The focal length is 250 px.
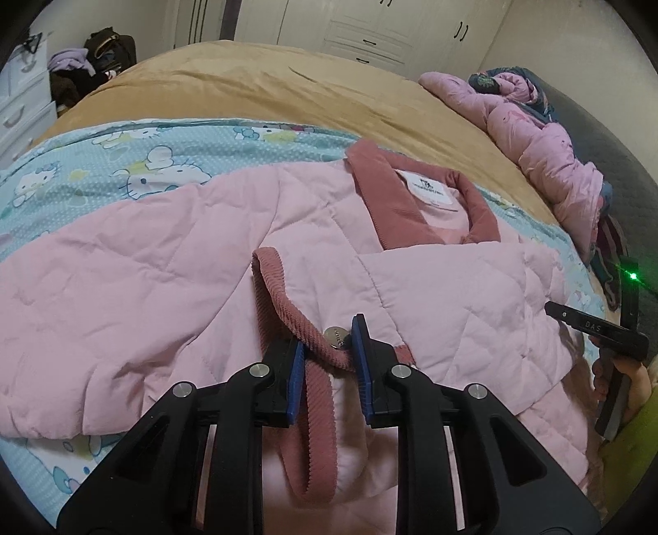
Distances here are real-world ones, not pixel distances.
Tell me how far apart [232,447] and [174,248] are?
14.3 cm

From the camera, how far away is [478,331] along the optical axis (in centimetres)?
15.2

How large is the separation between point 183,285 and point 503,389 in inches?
9.06

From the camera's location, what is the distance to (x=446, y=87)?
1.016m

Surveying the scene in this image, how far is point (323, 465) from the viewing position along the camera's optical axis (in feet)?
0.271

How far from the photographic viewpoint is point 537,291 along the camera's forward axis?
0.212 m

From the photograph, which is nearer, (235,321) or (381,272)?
(235,321)

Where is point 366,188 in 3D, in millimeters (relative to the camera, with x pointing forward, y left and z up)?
(240, -37, 73)

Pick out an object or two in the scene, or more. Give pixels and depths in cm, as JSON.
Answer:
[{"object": "bed", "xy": [255, 95], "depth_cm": 40.0}, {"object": "pink quilted jacket", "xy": [172, 263], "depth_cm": 14.4}, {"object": "metal snap", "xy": [335, 332], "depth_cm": 13.6}]

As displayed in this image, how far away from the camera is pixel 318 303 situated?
14.4 cm

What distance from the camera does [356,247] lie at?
0.212m

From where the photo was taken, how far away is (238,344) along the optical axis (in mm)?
133

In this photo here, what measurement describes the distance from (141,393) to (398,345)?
0.147 meters

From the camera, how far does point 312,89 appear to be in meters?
0.509

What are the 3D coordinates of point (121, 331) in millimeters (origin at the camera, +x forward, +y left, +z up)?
(99, 112, -37)

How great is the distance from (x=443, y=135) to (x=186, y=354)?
0.752 meters

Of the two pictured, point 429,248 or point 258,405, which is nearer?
point 258,405

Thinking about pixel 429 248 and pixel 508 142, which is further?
pixel 508 142
